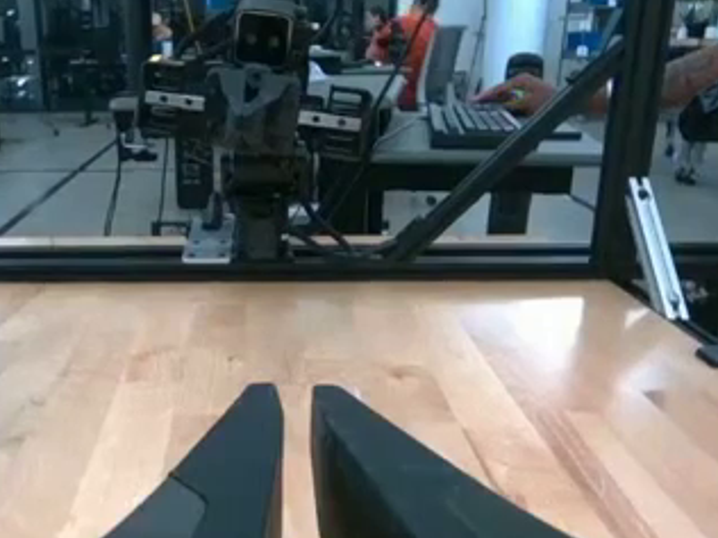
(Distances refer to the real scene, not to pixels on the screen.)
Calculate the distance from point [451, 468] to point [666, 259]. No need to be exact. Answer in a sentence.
Point [666, 259] lies at a distance from point [451, 468] of about 71 cm.
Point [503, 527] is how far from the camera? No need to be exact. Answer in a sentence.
Point [503, 527] appears at a camera distance of 7 cm.
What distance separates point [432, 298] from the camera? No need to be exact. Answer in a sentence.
The z-distance from the camera to point [432, 298] is 72 cm.
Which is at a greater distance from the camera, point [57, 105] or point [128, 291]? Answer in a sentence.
Depth comparison of point [57, 105] and point [128, 291]: the farther is point [57, 105].
